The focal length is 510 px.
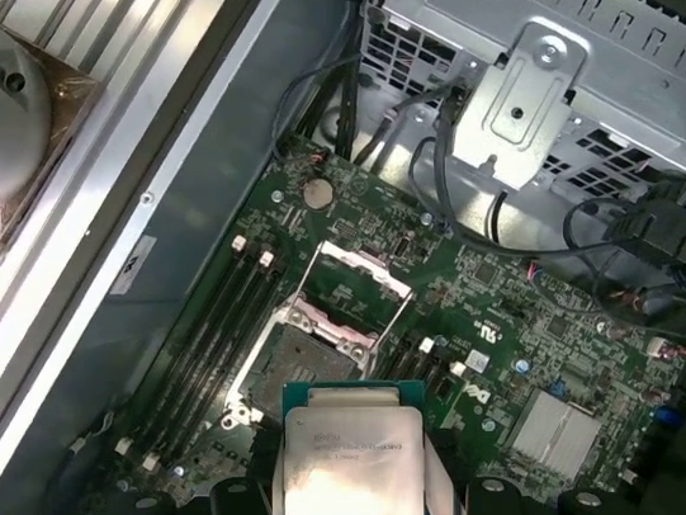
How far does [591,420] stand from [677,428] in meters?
0.051

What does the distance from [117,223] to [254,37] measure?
89mm

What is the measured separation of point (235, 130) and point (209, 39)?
0.060 m

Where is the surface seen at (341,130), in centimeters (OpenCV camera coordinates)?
(-0.1, -8.9, 35.0)

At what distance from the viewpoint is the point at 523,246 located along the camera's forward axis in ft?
1.155

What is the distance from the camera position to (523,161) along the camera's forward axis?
259 millimetres

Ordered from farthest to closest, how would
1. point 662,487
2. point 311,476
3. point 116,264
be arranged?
point 662,487 > point 116,264 > point 311,476

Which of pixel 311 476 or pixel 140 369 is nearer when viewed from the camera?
pixel 311 476

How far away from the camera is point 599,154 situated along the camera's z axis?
0.292m

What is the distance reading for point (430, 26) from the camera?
0.265 metres

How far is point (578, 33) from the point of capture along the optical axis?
0.264m

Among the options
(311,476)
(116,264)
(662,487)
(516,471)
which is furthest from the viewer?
(516,471)

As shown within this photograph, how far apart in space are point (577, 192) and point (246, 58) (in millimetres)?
257

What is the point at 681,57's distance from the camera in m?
0.264

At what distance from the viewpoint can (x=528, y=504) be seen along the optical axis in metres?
0.112

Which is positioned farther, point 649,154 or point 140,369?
point 140,369

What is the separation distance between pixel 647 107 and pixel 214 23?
0.719 feet

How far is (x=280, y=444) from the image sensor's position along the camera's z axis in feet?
0.472

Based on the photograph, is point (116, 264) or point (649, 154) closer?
point (116, 264)

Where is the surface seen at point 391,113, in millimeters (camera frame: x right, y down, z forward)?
(34, -101, 354)

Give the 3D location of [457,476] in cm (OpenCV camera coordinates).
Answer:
(2.8, 5.3, 12.3)

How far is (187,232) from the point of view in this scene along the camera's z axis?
267 millimetres

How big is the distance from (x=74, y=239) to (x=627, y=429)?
402mm
